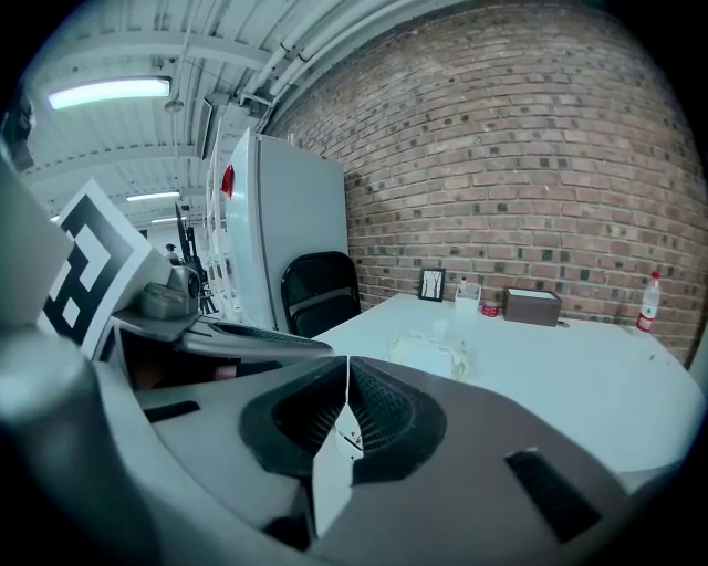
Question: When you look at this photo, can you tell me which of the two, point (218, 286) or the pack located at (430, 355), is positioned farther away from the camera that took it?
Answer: Point (218, 286).

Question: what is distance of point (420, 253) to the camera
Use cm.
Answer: 76.2 centimeters.

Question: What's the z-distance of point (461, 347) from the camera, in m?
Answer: 0.312 meters.

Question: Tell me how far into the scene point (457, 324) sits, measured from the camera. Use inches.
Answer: 19.6 inches.

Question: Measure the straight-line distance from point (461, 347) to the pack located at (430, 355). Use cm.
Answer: 9.3 centimeters.

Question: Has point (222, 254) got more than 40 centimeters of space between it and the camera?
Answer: Yep.

